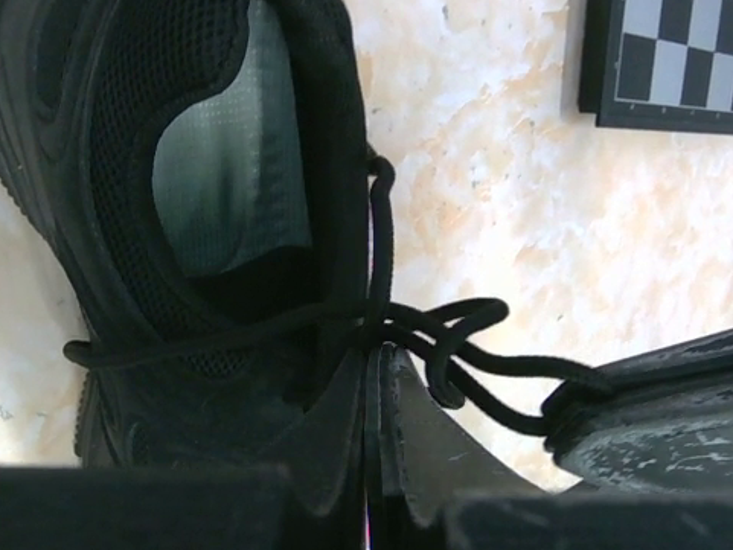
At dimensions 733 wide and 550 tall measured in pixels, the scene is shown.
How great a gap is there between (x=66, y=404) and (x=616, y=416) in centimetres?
18.8

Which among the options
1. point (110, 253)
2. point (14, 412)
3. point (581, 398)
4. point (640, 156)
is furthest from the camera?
point (640, 156)

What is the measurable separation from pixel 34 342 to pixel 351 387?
0.496ft

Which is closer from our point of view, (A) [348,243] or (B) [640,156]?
(A) [348,243]

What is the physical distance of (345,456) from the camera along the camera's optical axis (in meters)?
0.083

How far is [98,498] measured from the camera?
0.108 feet

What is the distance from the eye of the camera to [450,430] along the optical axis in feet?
0.311

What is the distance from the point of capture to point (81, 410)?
0.229 meters

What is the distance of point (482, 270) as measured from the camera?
1.147 feet

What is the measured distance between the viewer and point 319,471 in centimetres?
7.7

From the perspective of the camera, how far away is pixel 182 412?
0.163 meters

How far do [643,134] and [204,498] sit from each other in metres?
0.444

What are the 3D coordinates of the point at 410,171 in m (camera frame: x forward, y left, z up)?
(0.305, -0.021, 0.048)

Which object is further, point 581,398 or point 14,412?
point 14,412

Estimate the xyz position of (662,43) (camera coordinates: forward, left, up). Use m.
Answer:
(0.379, -0.173, 0.135)

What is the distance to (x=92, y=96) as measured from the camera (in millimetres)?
133

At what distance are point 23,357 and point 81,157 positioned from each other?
10.9 centimetres

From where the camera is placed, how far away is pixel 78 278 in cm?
16.0

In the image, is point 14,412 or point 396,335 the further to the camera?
point 14,412

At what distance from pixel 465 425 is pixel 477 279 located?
8.3 centimetres

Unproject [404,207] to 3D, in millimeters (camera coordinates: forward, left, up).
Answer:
(308, -18, 31)

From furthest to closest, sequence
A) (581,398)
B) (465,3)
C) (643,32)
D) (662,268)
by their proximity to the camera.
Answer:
(662,268)
(643,32)
(465,3)
(581,398)

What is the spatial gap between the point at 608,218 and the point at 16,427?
1.132ft
